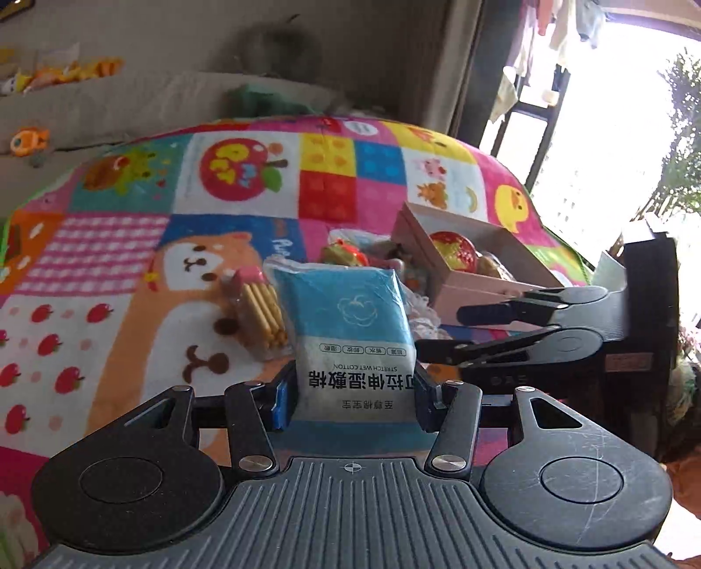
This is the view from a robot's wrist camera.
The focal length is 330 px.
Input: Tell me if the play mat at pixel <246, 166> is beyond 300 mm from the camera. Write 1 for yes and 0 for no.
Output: 1
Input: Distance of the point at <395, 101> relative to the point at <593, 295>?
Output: About 1184 mm
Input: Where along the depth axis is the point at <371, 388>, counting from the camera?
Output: About 117 mm
